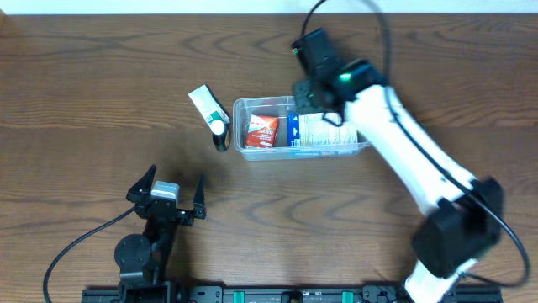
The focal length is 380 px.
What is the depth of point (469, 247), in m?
0.471
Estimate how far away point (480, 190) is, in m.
0.438
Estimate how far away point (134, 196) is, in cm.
69.2
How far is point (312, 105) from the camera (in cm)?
71.9
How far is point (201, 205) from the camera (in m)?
0.699
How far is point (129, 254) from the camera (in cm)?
59.0
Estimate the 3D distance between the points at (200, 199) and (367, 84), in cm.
36.5
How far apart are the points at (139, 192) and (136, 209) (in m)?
0.032
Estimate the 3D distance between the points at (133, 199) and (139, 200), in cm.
2.2
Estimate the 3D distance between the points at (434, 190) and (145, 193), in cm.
53.0
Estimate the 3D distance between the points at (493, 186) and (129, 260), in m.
0.508
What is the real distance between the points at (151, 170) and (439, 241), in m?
0.524
